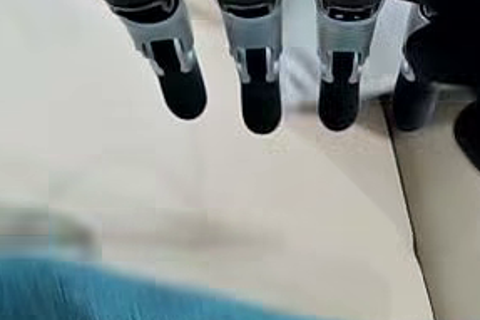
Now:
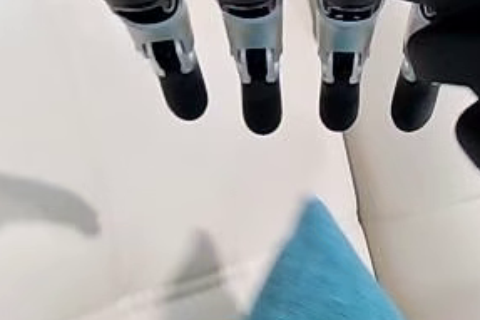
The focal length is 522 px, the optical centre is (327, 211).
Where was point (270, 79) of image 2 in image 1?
on the gripper
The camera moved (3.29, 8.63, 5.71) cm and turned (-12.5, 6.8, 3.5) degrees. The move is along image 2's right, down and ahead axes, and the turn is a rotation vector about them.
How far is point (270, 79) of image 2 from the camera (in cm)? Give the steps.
Same point in image 1: it moves with the camera, so can't triangulate
Depth ~ 17.9 cm
